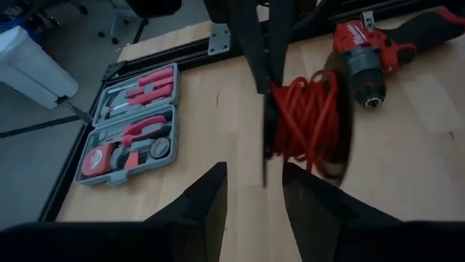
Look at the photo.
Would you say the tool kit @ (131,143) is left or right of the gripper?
Left
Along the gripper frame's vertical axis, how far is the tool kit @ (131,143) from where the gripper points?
0.111 m down
